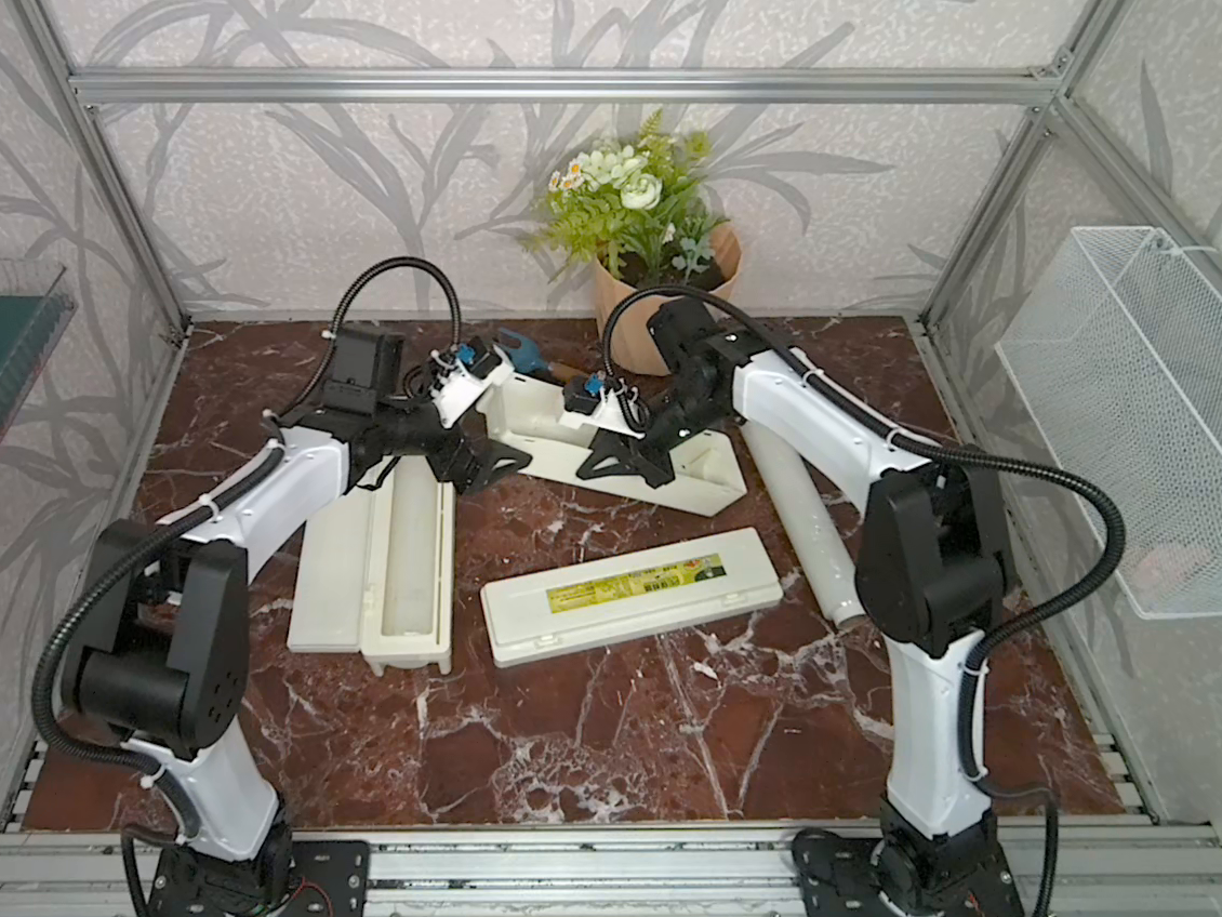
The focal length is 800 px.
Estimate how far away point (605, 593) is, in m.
0.912
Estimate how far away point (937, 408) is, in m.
1.131
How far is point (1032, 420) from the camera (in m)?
0.859
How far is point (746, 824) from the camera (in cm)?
79.1
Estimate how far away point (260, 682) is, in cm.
87.4
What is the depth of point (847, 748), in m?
0.836
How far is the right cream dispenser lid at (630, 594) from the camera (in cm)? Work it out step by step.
Opposite edges: (621, 555), (639, 634)
Real size ≈ 9.2 cm
Size in the image = √((639 − 621)² + (634 − 555)²) = 81 px
Depth = focal length × real size / size in the image = 800 × 9.2 / 81 = 90.9 cm
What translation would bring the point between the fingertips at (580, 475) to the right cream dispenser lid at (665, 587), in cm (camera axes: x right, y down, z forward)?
9.9, 13.1, 1.5
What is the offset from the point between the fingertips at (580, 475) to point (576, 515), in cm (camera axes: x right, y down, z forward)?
0.4, 6.4, 11.4
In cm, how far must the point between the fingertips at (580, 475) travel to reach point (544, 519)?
13.6
